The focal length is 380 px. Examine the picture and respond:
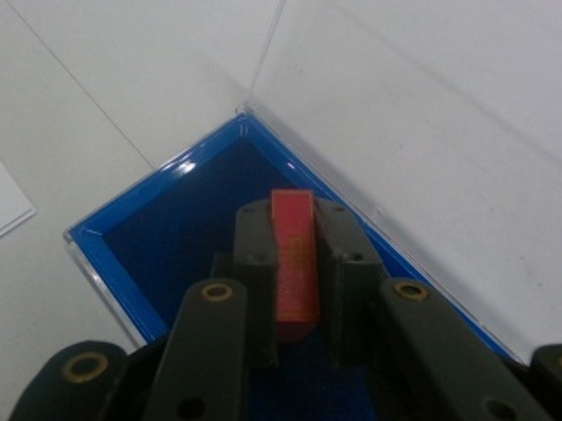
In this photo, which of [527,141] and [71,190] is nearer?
[71,190]

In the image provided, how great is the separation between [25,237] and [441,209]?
0.550 feet

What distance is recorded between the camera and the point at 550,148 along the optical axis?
17.9cm

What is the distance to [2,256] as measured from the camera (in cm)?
13.9

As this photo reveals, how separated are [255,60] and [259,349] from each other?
0.153m

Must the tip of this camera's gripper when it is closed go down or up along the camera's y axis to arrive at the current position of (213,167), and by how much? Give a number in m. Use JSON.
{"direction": "up", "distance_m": 0.023}

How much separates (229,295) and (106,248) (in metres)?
0.077

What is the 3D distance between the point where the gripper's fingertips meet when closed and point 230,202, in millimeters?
34

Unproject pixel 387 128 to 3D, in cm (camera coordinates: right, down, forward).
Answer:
(4.8, -3.7, 17.7)

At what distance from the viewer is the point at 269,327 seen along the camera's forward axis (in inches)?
3.11

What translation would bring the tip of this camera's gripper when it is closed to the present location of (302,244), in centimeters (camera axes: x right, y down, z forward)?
(0.4, 0.2, -1.7)

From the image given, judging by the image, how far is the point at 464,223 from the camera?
16.0 centimetres

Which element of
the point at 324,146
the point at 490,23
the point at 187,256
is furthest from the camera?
the point at 490,23

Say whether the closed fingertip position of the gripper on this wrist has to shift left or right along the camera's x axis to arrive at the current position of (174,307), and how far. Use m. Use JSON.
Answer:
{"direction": "left", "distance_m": 0.036}

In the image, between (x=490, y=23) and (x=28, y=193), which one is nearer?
(x=28, y=193)

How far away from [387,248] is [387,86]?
0.095 metres

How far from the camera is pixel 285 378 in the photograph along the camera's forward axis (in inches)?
4.55

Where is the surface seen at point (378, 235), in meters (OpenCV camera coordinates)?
(0.033, 0.009, 0.132)

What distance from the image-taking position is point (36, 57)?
7.16 inches

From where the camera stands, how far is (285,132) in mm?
172

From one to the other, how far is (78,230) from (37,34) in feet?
0.420

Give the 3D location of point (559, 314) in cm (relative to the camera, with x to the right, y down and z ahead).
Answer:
(10.3, 3.9, 14.7)

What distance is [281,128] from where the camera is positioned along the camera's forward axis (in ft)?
0.568

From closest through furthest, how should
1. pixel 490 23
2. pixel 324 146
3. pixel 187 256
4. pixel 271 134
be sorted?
pixel 187 256
pixel 271 134
pixel 324 146
pixel 490 23

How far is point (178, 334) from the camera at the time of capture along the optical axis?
59mm

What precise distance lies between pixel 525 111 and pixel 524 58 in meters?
0.036

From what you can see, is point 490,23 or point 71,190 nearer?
point 71,190
